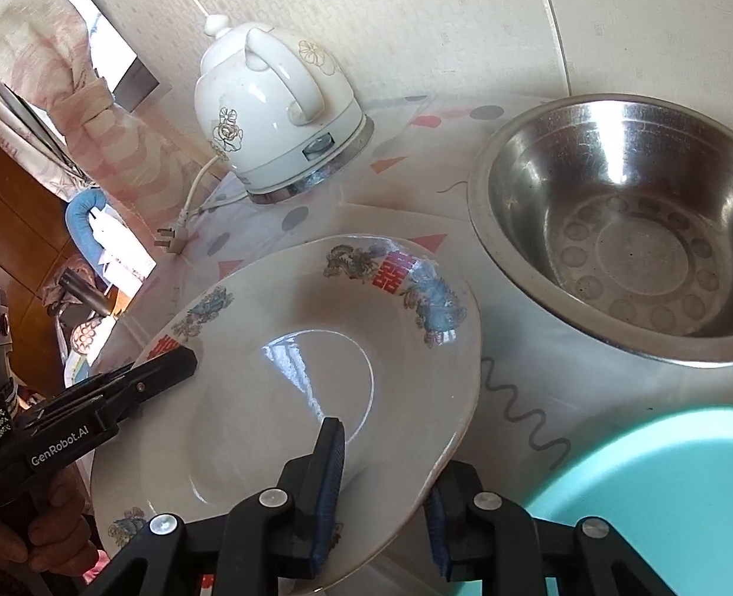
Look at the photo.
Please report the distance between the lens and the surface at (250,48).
Close to 21.6cm.
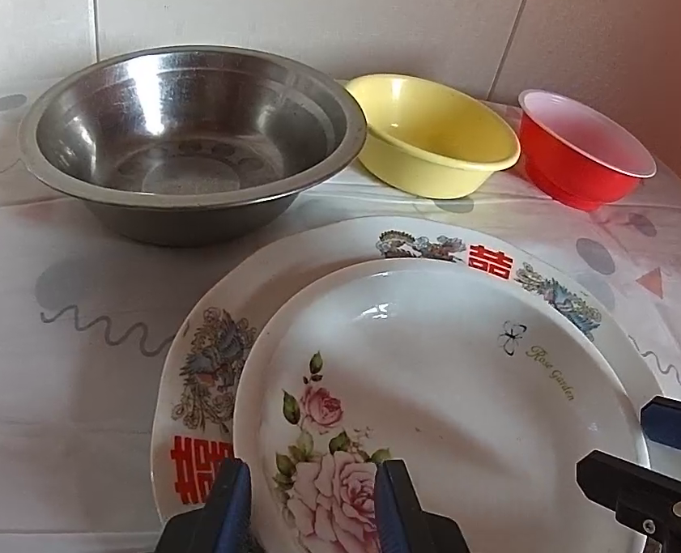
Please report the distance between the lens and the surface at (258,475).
Close to 13.0cm.
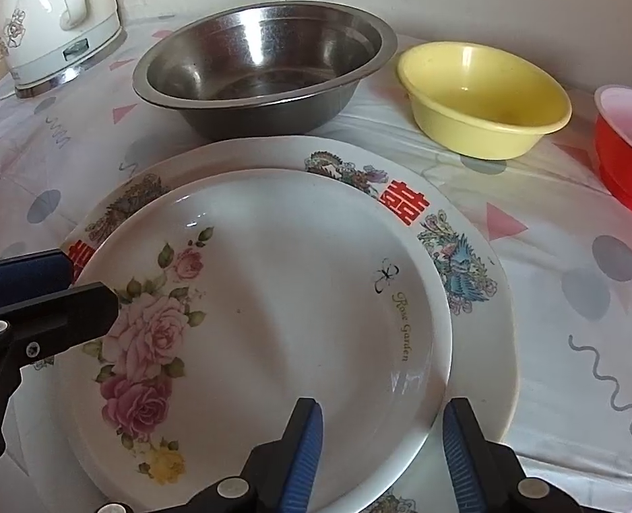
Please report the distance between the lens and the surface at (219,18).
Close to 29.5cm.
